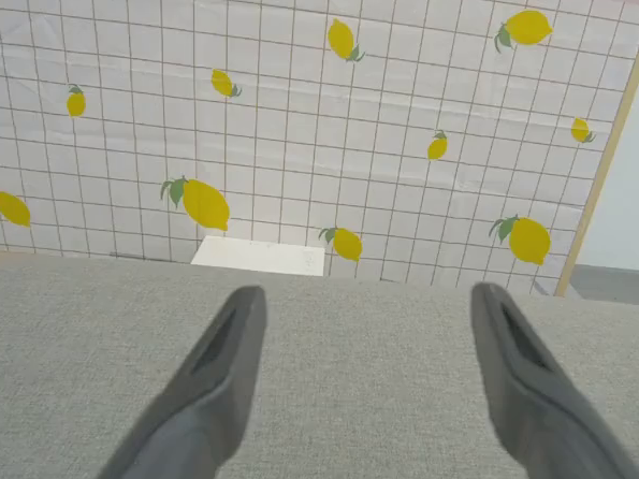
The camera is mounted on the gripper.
the spot at (391,219) depth value: 97.3 cm.
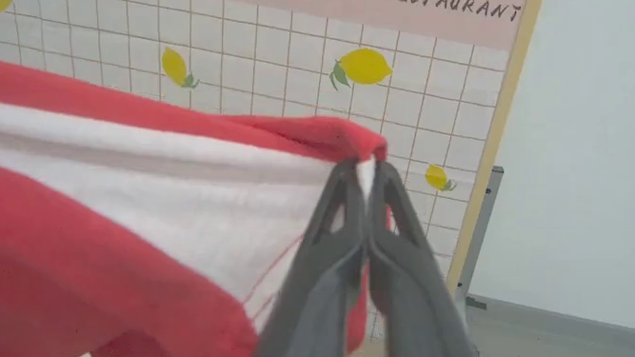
the spot at (579,39) depth value: 70.7 cm.
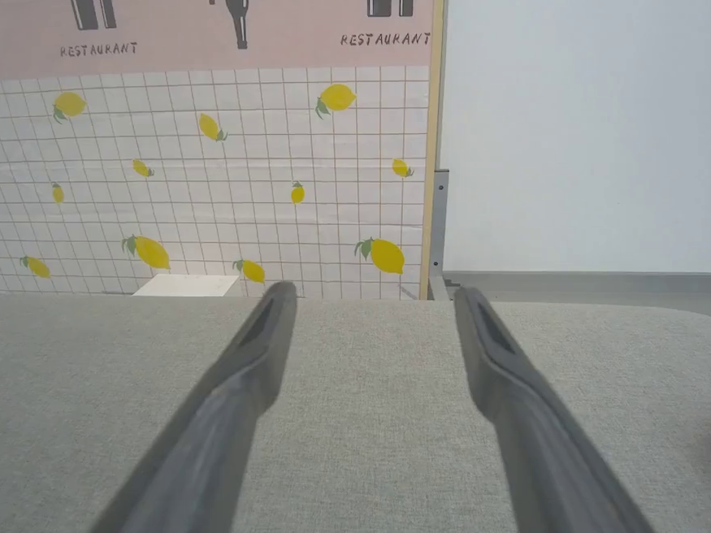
the spot at (257,266) depth value: 101.5 cm.
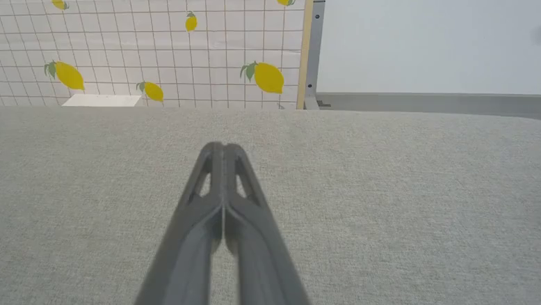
the spot at (13,50) depth value: 88.9 cm.
